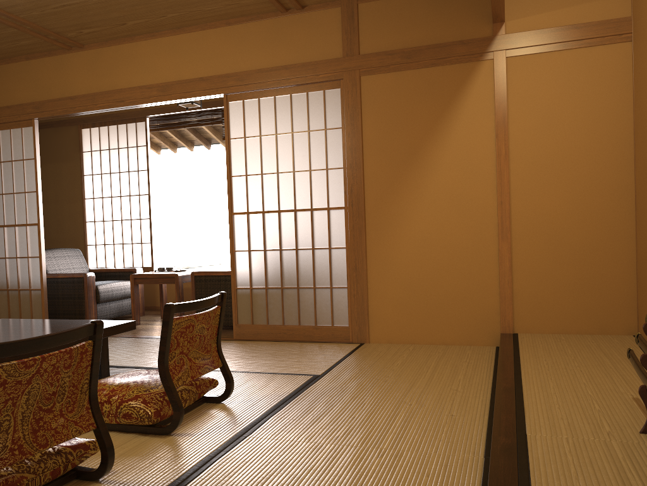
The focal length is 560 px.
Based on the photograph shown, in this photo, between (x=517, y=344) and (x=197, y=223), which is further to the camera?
(x=197, y=223)

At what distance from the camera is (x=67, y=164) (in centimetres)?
698

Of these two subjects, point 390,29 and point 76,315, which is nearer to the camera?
point 390,29

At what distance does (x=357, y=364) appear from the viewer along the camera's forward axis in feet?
11.3

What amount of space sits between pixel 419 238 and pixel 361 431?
196 centimetres

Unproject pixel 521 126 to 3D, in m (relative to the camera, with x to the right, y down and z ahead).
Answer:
(1.32, -0.85, 3.72)

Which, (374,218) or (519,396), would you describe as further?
(374,218)

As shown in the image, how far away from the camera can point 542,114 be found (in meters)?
3.68

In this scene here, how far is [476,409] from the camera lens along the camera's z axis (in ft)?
8.19

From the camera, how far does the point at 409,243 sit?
399 cm

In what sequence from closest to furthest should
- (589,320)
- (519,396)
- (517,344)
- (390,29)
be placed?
(519,396)
(517,344)
(589,320)
(390,29)

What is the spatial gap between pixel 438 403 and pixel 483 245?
154 centimetres

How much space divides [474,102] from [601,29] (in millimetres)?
868

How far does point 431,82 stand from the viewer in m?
3.89

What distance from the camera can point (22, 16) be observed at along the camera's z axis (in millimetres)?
4149

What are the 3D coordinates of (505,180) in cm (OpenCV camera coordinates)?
(122, -50, 376)

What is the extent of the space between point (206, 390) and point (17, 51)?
3.87 meters

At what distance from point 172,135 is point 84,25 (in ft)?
11.5

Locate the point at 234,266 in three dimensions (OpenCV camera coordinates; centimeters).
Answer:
(-71, 9, 445)

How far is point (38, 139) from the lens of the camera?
5.05 metres

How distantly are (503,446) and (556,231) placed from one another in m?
2.22

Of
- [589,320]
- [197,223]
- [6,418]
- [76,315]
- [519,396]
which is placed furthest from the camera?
[197,223]

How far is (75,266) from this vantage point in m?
6.01
